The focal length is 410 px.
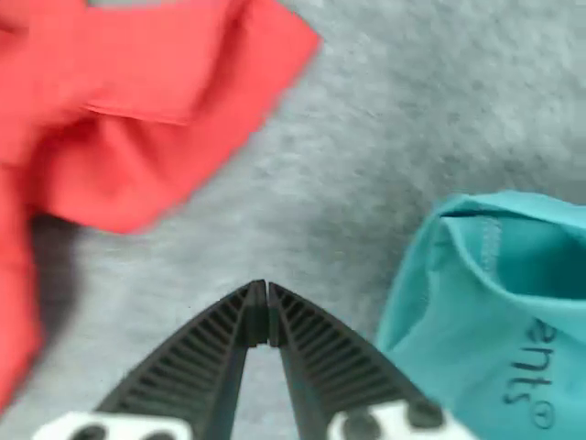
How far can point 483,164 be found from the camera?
19.0 centimetres

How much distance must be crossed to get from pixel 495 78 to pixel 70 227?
0.674 feet

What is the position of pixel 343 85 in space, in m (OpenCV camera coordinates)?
(0.024, -0.061, 0.188)

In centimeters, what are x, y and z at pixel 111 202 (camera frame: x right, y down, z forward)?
(-7.6, -0.8, 17.5)

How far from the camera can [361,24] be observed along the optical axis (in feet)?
0.618

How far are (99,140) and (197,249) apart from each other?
61 mm

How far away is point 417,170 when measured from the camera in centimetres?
18.7

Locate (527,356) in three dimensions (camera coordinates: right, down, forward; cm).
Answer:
(9.9, 5.7, 17.4)

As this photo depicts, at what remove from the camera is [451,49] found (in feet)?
0.626

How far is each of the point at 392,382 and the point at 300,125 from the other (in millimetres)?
128

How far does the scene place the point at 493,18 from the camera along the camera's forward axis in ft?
0.632

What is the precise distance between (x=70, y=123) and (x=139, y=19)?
0.162 ft

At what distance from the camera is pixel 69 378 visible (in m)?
0.183

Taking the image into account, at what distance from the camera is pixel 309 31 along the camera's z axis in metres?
0.187

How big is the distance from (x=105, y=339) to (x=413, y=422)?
0.504 feet

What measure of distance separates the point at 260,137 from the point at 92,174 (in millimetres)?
72

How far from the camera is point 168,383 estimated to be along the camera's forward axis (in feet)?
0.284

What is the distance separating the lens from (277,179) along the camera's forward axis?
18.7cm
